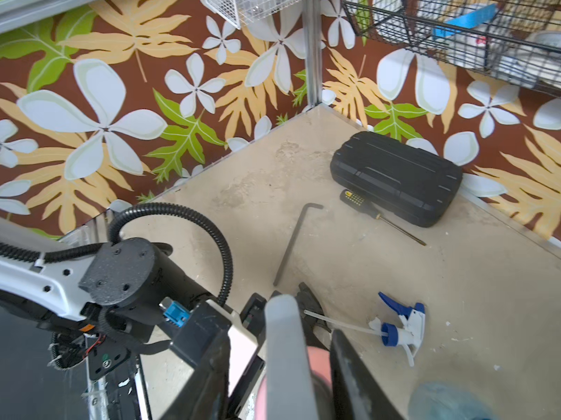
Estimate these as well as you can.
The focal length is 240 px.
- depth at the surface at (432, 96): 50.4 cm
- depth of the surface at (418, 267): 44.5 cm
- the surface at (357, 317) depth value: 41.3 cm
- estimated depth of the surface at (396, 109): 59.7 cm
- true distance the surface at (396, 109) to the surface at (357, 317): 47.9 cm
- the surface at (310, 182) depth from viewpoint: 60.5 cm
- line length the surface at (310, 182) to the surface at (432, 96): 31.0 cm
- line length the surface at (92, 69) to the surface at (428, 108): 71.3 cm
